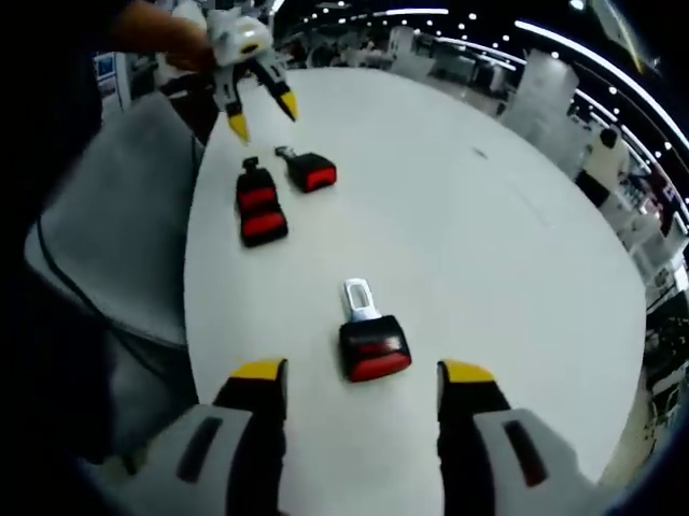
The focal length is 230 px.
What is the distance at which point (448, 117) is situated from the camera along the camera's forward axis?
60.4 centimetres

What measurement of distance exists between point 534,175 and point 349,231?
591 mm

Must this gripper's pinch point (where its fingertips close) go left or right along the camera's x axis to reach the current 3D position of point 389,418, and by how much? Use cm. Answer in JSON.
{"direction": "right", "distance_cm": 2.6}

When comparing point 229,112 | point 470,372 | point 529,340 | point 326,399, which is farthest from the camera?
point 229,112

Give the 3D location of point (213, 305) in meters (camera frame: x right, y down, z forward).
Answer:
(-0.135, 0.041, 0.192)

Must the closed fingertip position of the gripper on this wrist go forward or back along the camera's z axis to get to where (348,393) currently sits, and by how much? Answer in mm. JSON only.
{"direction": "forward", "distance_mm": 36}

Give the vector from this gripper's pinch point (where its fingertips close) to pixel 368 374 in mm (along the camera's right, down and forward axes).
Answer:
(8, 18, 25)

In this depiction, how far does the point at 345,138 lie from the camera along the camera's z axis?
0.402 m

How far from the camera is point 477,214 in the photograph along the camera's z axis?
0.987 feet

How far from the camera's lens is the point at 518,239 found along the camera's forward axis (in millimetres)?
283

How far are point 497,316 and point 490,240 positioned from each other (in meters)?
0.115

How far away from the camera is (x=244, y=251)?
0.232 metres

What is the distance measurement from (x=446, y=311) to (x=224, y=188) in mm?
338

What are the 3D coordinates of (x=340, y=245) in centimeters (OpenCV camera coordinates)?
(-1.2, -2.0, 24.5)

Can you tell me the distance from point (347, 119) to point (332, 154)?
196 mm

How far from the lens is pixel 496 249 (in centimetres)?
26.4

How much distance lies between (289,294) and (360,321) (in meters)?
0.078

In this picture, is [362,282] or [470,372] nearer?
[470,372]

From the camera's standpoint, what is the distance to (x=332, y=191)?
297 millimetres

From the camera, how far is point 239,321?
187 mm

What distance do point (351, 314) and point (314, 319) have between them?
0.033m

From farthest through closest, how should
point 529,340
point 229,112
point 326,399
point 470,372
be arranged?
1. point 229,112
2. point 529,340
3. point 326,399
4. point 470,372

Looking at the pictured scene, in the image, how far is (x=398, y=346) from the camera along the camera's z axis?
156 mm

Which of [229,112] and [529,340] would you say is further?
[229,112]

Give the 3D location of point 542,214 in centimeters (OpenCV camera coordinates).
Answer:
(39.2, -10.3, 34.0)

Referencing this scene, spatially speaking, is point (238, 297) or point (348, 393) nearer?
point (348, 393)

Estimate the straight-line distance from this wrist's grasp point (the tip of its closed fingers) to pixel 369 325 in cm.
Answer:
4.4
